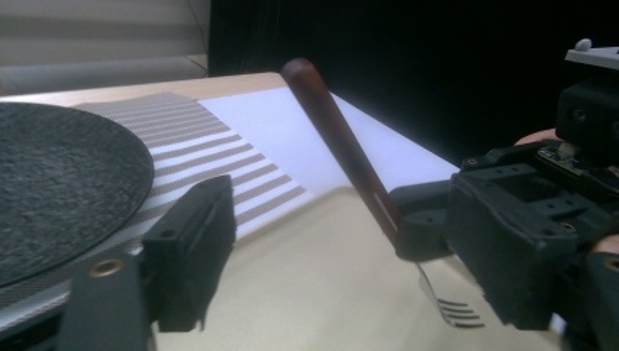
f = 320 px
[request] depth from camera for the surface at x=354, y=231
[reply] I'd estimate 0.315 metres.
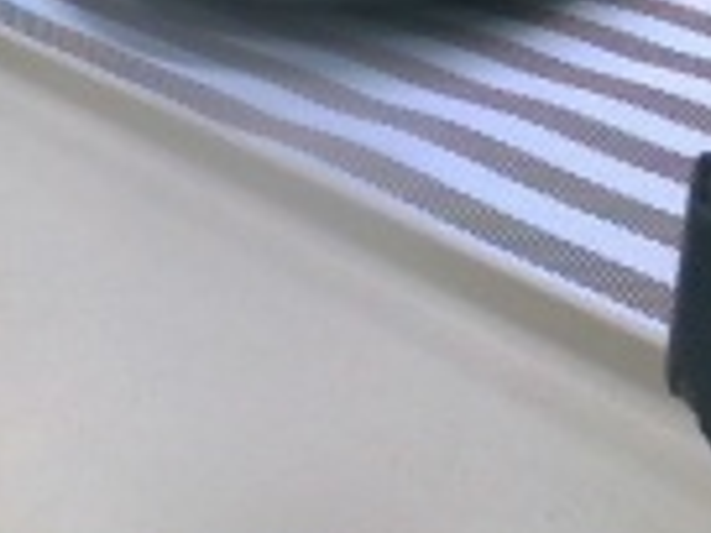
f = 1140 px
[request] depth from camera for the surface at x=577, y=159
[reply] I'd estimate 0.284 metres.
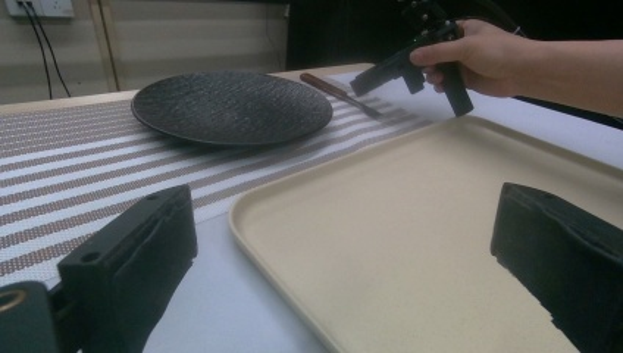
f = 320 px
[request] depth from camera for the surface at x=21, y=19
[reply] I'd estimate 1.033 metres.
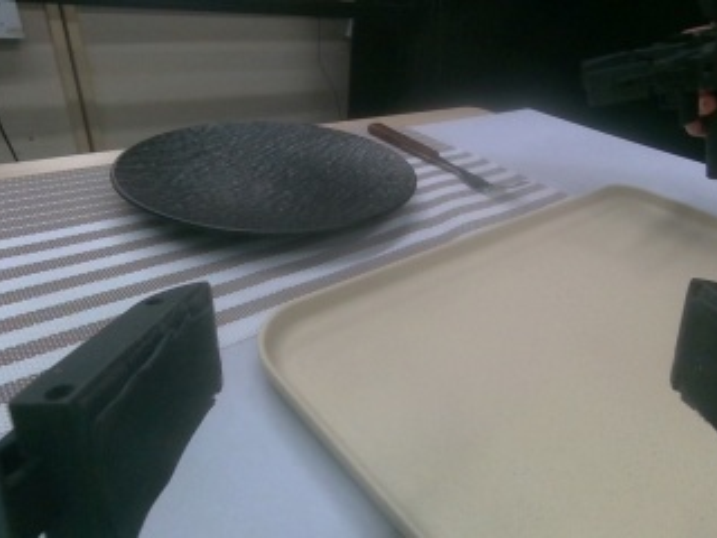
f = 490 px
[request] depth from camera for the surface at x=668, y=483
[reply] I'd estimate 0.176 metres.
